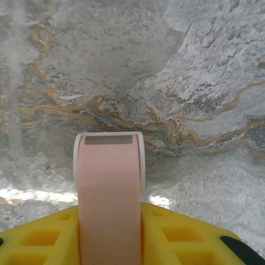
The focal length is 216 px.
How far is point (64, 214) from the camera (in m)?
0.08
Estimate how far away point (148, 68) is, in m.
0.10
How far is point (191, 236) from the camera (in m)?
0.07
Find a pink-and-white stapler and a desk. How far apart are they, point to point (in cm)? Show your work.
Pink-and-white stapler: pixel (109, 177), depth ≈ 7.6 cm
Desk: pixel (207, 66), depth ≈ 9.4 cm
Offset in the image plane ≈ 6.2 cm
Depth offset = 9.4 − 7.6 = 1.8 cm
Straight-line distance = √(offset in the image plane² + depth offset²) = √(6.2² + 1.8²) = 6.5 cm
